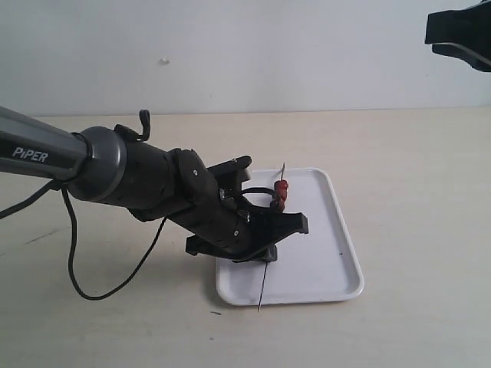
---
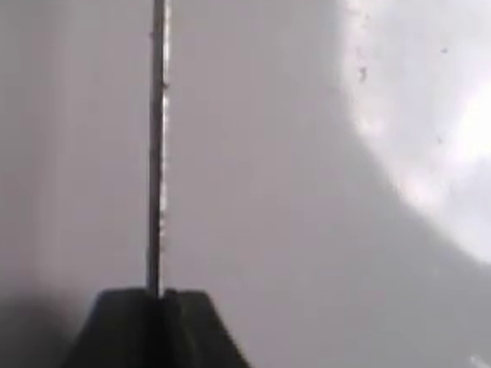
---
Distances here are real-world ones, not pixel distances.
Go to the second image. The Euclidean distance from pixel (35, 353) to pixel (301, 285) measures 4.9 cm.
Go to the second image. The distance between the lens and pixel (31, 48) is 11.9 cm.
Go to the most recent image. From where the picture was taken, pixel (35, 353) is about 12.2 cm away.
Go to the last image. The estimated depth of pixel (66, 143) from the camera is 12.3 cm.
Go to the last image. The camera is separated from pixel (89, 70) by 12.4 cm.
